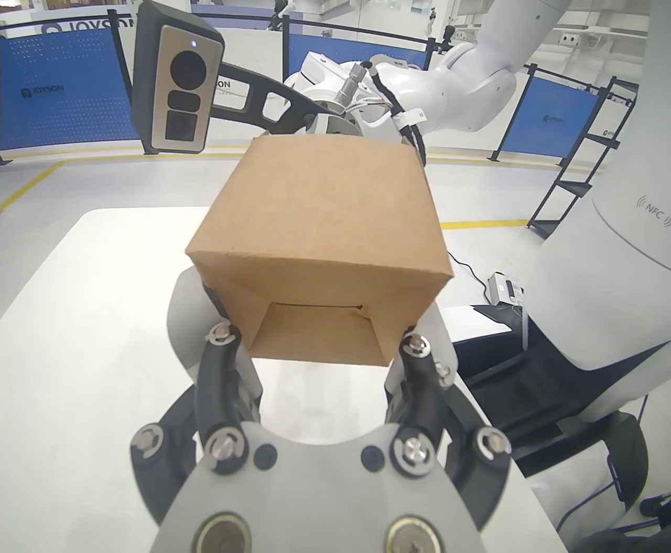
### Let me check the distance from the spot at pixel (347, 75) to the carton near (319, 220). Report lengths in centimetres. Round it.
About 20 cm.

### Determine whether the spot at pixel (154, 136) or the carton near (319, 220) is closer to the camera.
The carton near (319, 220).

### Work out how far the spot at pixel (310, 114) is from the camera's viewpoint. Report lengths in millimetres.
About 184 mm.

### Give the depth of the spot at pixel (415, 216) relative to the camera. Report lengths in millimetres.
About 89 mm.

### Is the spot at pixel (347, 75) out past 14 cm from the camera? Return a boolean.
True

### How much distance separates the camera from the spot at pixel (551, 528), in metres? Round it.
About 0.20 m.

